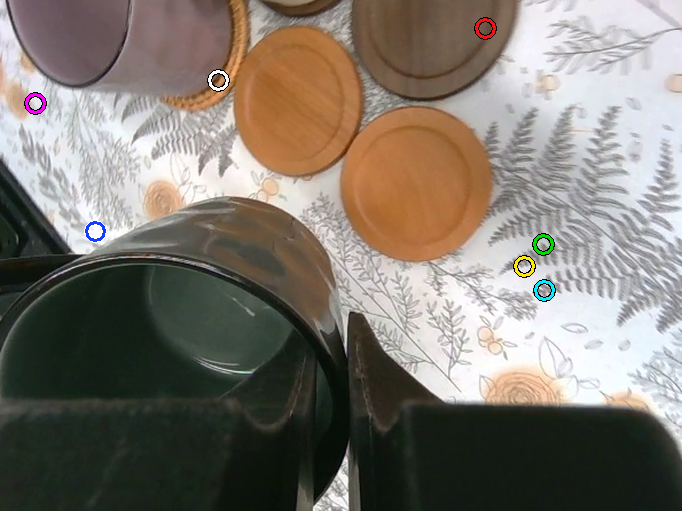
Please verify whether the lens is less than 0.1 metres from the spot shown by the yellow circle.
Nope.
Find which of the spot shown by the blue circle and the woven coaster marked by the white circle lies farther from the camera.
spot shown by the blue circle
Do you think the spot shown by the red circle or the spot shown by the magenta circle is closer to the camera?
spot shown by the red circle
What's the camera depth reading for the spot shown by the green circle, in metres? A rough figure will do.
0.25
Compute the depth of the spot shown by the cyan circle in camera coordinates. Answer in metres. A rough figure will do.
0.26
